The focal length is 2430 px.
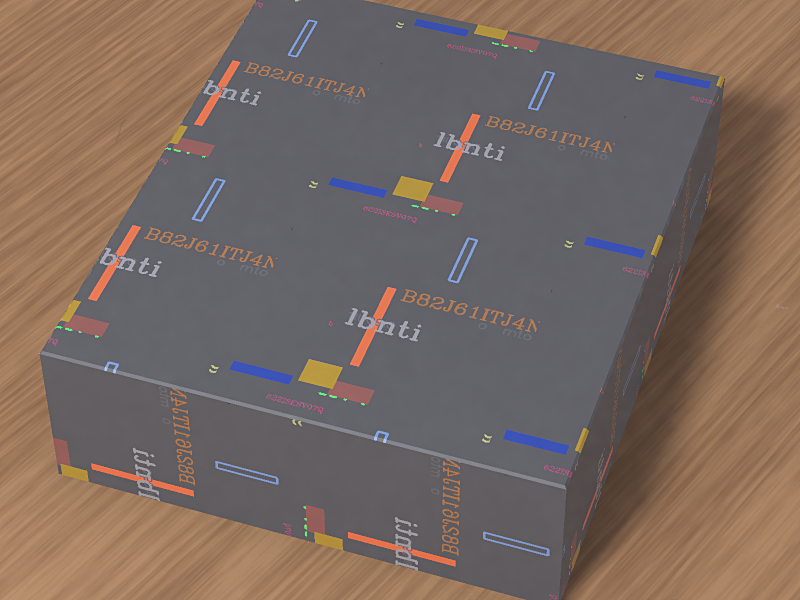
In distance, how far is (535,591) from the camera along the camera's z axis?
754mm

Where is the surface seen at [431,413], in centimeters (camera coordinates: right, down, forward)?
(1.0, 3.4, 73.6)

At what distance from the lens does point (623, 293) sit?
0.771 metres

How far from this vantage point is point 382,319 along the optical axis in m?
0.763

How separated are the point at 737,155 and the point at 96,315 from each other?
0.268m

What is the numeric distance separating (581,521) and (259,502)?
0.102 m

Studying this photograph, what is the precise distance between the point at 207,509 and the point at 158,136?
0.186m

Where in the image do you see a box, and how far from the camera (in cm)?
[392, 289], 77.3 cm

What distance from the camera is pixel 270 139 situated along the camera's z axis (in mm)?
823

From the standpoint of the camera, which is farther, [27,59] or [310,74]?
[27,59]

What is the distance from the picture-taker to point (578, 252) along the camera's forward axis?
0.784 metres

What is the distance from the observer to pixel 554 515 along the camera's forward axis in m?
0.726

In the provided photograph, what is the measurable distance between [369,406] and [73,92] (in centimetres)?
25.2

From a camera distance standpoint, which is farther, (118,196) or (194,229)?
(118,196)

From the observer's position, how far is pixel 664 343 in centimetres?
83.7

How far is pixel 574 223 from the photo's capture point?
2.604 ft

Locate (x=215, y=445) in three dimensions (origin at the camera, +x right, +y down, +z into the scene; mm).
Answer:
(-58, 45, 757)

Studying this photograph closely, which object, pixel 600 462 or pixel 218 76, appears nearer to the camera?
pixel 600 462
